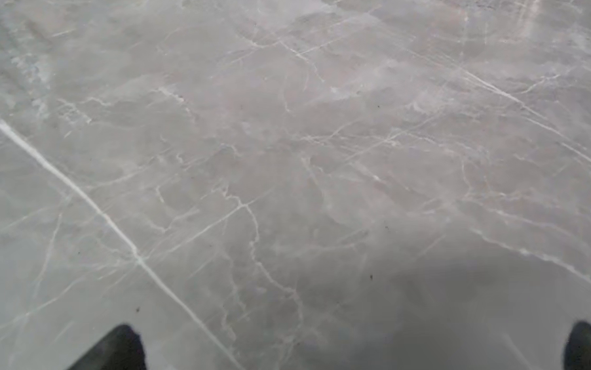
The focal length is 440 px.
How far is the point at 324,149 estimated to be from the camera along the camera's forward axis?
0.236 m

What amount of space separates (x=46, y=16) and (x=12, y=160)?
0.111 m

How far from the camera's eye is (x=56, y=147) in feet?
0.801

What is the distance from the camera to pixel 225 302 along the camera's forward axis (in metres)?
0.200

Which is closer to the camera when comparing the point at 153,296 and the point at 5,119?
the point at 153,296

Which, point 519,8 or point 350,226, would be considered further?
point 519,8

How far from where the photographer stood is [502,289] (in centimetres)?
19.6

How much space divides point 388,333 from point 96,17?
258mm

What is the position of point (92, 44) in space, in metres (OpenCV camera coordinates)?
(-0.127, -0.085, 0.284)

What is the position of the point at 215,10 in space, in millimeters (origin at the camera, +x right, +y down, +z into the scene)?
(-54, -115, 298)

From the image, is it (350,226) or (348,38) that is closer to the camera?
(350,226)

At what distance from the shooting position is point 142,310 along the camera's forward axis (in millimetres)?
201

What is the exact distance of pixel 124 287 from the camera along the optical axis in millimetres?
206

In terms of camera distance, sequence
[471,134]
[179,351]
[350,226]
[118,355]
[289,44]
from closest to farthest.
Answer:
[118,355]
[179,351]
[350,226]
[471,134]
[289,44]

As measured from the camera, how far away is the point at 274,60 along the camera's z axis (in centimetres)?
27.2

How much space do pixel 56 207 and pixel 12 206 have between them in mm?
20

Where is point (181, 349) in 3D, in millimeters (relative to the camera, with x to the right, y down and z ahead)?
(-42, 57, 193)

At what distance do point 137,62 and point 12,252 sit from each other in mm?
115

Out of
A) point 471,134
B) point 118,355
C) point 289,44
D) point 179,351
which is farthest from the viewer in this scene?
point 289,44

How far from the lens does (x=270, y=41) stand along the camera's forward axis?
0.920 ft

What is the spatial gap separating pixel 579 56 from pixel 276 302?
241 mm

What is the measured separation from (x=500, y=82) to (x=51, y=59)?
0.276 m

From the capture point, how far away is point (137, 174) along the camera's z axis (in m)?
0.234
